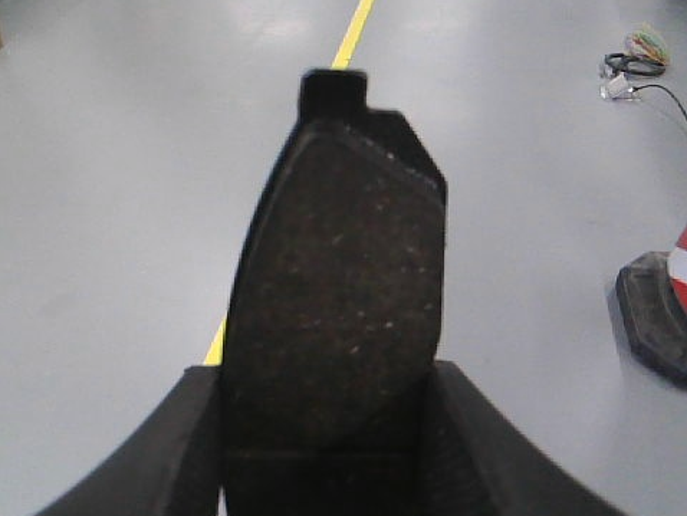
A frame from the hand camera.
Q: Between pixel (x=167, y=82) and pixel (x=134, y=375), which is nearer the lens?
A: pixel (x=134, y=375)
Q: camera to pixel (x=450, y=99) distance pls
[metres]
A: 2.41
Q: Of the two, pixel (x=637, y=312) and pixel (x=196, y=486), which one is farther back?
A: pixel (x=637, y=312)
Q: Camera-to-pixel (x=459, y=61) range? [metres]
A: 2.66
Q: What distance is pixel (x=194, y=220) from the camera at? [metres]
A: 1.88
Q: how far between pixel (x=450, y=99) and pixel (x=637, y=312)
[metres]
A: 1.13
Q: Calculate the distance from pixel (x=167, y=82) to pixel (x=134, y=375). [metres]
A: 1.42
